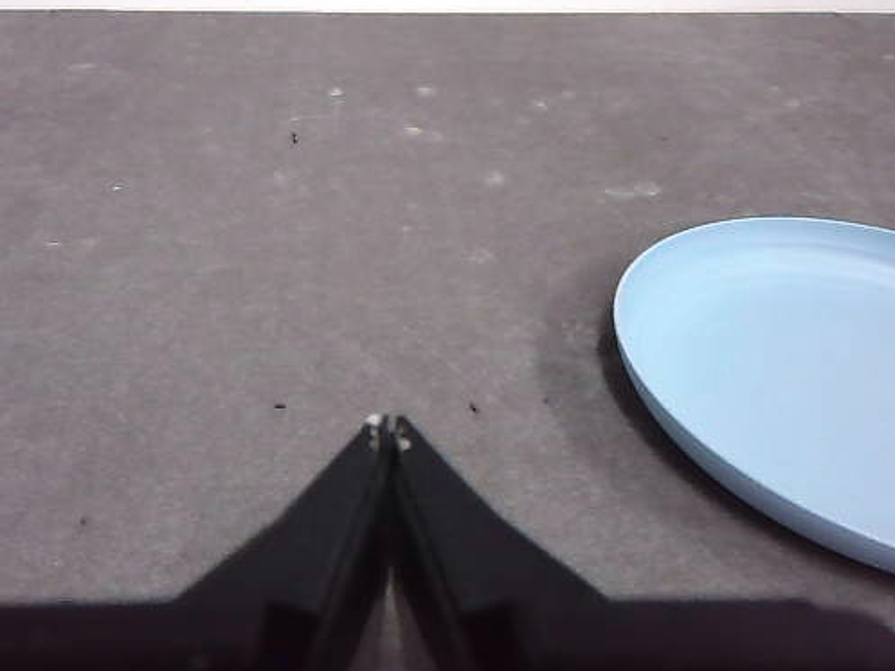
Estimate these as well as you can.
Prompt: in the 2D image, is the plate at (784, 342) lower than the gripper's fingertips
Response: no

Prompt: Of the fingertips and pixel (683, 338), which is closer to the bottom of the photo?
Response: the fingertips

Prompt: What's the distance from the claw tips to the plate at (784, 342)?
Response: 267mm

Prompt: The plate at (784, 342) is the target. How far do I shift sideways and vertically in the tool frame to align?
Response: 165mm to the right / 73mm down

